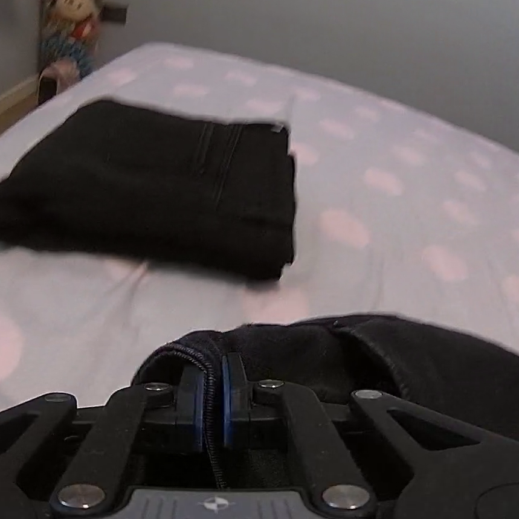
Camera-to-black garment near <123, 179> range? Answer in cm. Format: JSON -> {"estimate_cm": 41.9}
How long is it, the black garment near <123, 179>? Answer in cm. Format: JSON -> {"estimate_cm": 28.3}
